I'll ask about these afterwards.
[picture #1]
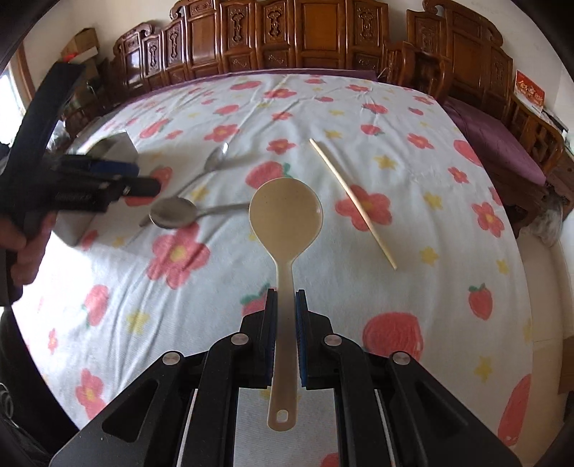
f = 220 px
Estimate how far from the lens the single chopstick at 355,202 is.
20 cm
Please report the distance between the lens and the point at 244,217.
20 cm
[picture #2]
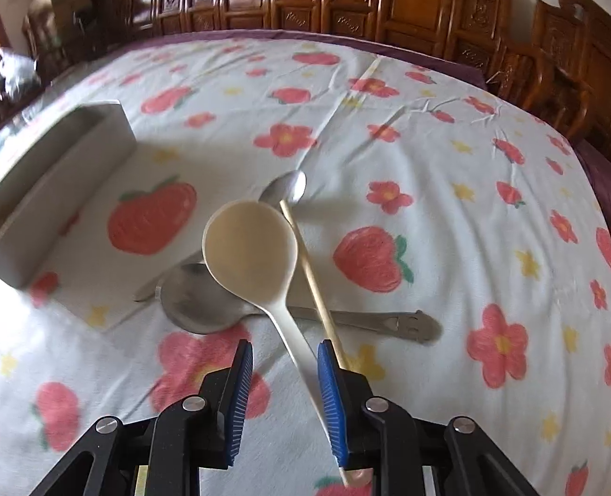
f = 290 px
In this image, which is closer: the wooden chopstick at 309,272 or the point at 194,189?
The wooden chopstick at 309,272
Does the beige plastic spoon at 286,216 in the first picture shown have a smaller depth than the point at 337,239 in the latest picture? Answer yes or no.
Yes
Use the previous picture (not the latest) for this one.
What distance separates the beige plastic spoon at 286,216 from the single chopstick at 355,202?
8 cm
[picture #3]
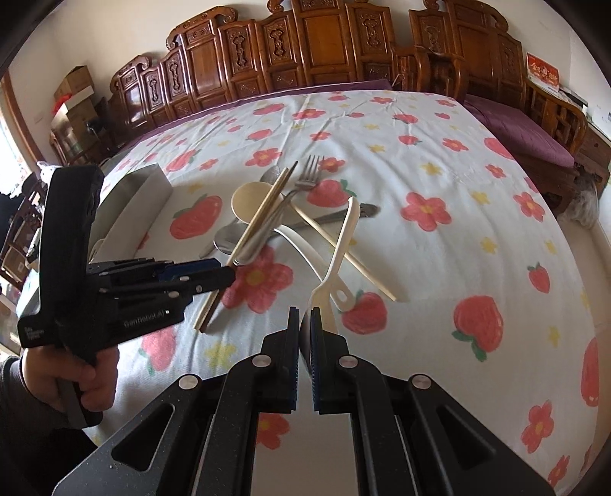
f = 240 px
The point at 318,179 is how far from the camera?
27 cm
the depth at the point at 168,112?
116 cm
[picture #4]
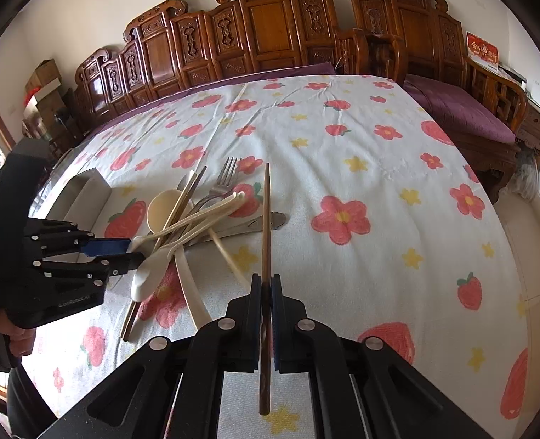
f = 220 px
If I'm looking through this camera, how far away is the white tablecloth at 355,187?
21 cm
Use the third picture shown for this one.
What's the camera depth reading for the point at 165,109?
115 cm
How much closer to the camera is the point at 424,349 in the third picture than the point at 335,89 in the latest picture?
25 cm
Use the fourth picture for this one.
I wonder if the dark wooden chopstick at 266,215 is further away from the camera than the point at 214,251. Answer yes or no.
No
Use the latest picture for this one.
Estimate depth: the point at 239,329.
8 cm
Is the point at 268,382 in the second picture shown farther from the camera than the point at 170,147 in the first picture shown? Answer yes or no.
No
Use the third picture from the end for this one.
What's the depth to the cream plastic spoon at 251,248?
16 cm
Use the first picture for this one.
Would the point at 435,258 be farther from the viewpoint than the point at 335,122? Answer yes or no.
No
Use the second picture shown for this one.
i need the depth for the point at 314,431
12 cm
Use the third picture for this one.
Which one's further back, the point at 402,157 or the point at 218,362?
The point at 402,157
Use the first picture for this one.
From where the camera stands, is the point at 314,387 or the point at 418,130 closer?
The point at 314,387
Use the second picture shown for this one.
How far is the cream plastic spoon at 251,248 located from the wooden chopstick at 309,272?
4 cm
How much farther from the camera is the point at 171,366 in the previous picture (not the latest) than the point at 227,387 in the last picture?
4 cm
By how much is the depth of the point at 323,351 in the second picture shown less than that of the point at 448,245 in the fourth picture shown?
5 cm
